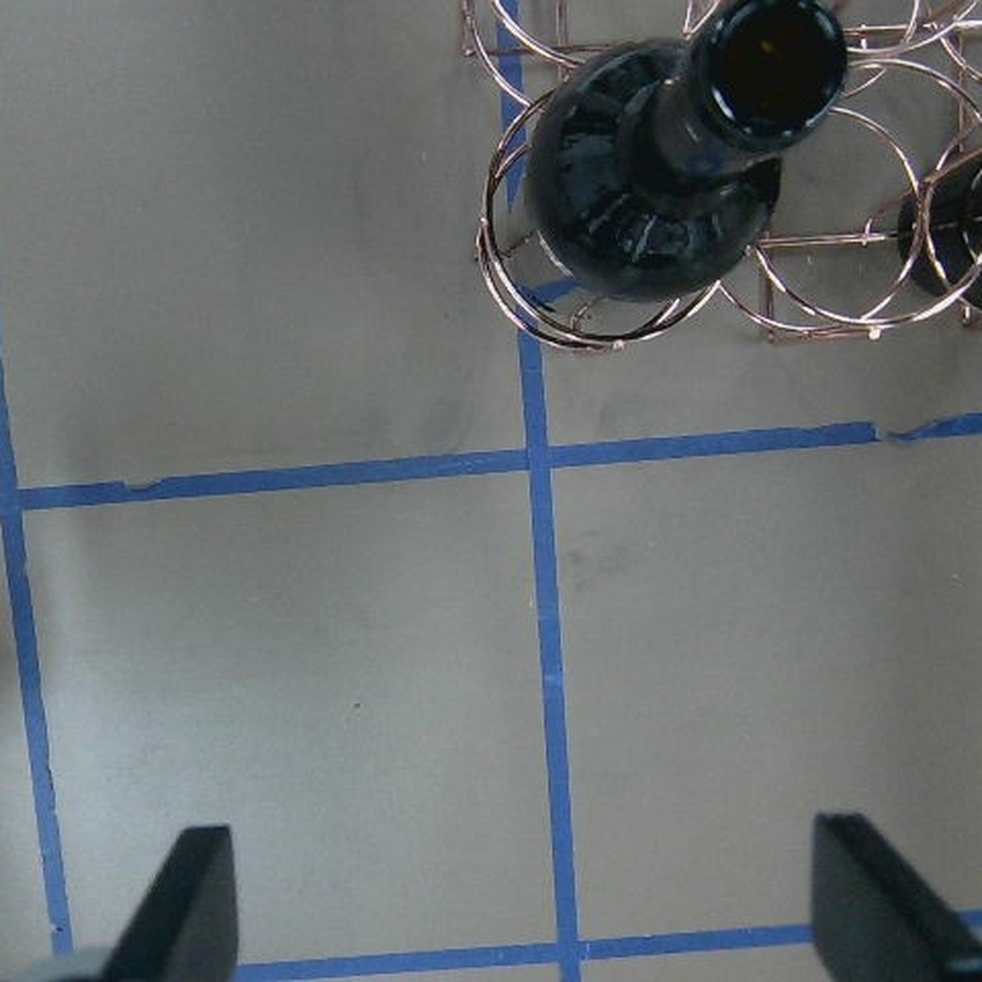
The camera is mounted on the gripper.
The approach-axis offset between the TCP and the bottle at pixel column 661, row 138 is 2.3 inches.
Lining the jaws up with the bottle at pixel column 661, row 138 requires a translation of 1.4 inches right and 5.2 inches up.
